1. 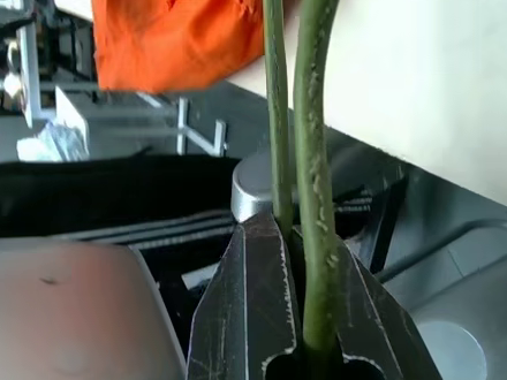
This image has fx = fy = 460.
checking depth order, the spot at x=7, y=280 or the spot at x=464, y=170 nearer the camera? the spot at x=464, y=170
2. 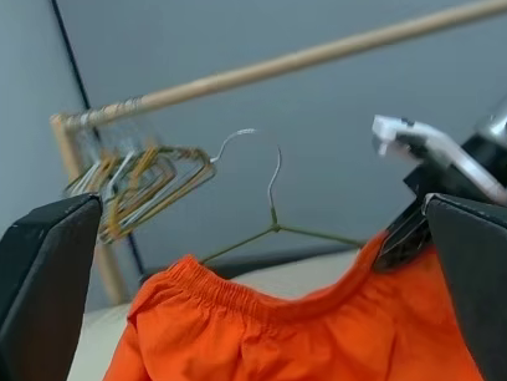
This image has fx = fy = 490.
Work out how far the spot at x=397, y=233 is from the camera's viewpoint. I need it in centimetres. 38.3 cm
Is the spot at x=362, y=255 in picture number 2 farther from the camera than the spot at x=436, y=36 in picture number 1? yes
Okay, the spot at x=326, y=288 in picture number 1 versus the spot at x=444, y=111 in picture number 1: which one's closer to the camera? the spot at x=326, y=288 in picture number 1
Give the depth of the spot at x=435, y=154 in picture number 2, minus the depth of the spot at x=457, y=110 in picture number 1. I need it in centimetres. 21.4 cm
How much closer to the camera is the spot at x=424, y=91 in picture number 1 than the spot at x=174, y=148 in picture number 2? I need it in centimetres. 66.6 cm
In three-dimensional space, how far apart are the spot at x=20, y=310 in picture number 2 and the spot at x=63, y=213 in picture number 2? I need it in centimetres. 2.3 cm
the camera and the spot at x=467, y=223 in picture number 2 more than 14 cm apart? no
